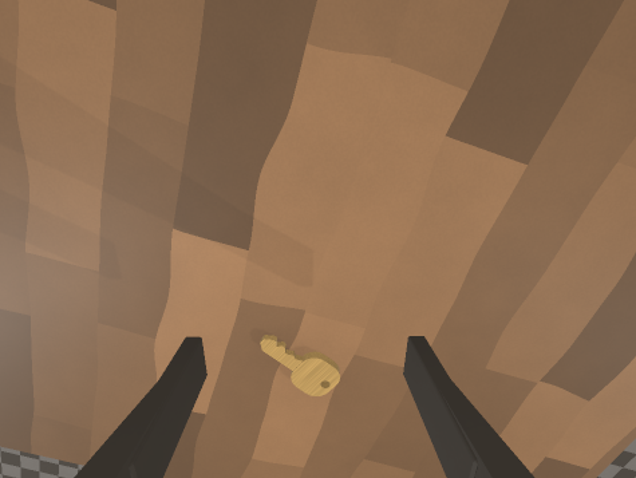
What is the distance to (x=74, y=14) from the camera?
8.1cm

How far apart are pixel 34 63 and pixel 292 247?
0.10m

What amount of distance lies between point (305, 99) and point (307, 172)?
22mm

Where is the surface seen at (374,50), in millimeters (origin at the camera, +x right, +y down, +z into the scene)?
(16, -54, 85)

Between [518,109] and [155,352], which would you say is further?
[155,352]

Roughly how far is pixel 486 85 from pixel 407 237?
5.1 centimetres

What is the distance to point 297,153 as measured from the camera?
0.09 m

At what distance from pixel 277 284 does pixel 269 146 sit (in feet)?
0.16

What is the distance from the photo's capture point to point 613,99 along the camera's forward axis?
0.294 ft

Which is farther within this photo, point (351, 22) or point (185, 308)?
point (185, 308)

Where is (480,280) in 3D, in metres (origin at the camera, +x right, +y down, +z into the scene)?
(0.060, 0.016, 0.109)

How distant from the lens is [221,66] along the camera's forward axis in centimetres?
8.6

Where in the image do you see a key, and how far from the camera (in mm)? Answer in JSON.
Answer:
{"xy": [304, 367], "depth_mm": 117}

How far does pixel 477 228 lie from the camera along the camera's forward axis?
0.335 feet

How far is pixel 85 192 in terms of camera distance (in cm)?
9.8

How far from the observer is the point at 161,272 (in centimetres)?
10.8

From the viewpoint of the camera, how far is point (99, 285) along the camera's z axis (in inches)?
4.31

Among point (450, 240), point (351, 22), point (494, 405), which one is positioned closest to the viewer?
point (351, 22)
